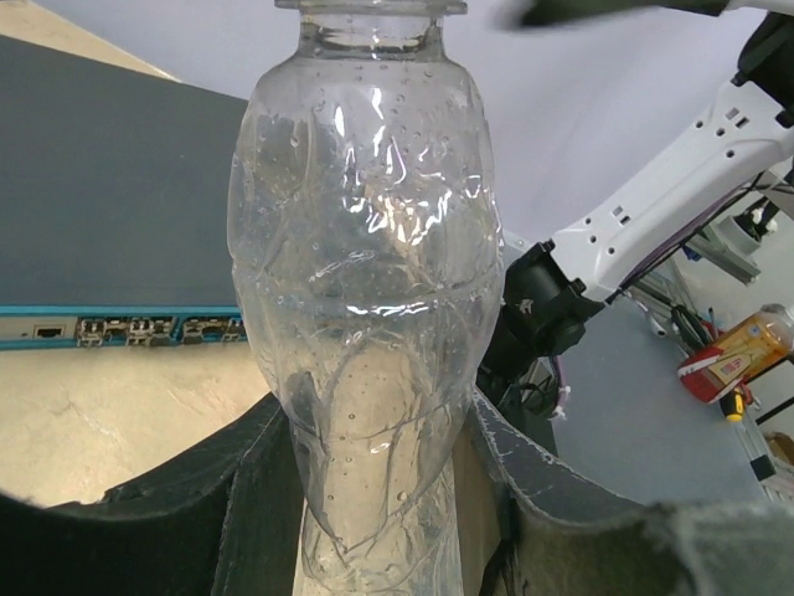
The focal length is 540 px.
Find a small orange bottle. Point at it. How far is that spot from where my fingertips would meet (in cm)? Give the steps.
Where the fingertips would meet: pixel (383, 389), depth ≈ 14.8 cm
Small orange bottle: pixel (756, 344), depth ≈ 72.9 cm
Forward = object depth - fingertip depth = 72.9 - 14.8 = 58.1 cm
Right of the fingertips ≈ 48.3 cm
Down from the fingertips ≈ 3.6 cm
Straight-line distance = sqrt(forward^2 + right^2 + down^2) = sqrt(58.1^2 + 48.3^2 + 3.6^2) = 75.6 cm
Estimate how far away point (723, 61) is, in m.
0.647
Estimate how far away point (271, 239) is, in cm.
8.2
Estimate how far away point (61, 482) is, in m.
0.301
